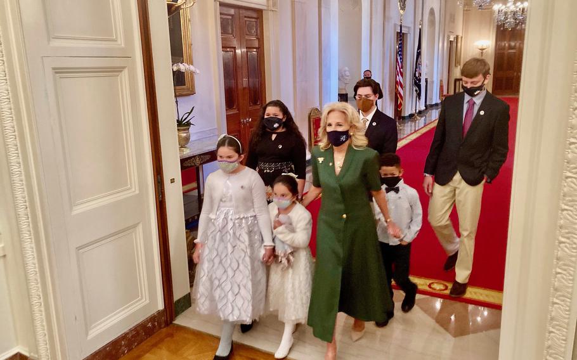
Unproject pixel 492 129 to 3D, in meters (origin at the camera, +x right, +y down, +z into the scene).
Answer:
(1.37, -0.34, 3.19)

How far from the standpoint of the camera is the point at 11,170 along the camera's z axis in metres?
2.44

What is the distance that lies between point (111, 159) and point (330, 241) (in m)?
1.36

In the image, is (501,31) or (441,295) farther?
(501,31)

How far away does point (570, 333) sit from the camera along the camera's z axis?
1953 mm

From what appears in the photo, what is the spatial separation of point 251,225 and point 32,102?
131 centimetres

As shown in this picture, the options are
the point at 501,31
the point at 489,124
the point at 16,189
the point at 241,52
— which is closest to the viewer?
the point at 16,189

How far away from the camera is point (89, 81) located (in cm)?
263

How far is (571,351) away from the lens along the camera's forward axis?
77.7 inches

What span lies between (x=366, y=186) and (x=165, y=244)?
1446 mm

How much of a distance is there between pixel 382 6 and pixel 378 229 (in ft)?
31.9

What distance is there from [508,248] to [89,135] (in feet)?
7.28

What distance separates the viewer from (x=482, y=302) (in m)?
3.46

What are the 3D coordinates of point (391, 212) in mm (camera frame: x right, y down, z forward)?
(656, 208, 3027)

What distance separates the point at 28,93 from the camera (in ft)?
7.58

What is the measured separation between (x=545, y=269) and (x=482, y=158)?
1392 mm

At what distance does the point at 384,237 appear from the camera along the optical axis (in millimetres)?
3074

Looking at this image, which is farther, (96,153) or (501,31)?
(501,31)

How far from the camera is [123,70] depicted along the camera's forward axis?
2816 mm

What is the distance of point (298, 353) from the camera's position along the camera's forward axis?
9.56 feet

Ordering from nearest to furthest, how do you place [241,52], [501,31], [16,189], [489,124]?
[16,189], [489,124], [241,52], [501,31]

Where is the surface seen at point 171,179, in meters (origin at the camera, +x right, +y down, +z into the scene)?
(-0.78, 0.00, 3.19)

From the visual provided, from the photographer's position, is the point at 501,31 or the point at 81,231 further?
the point at 501,31
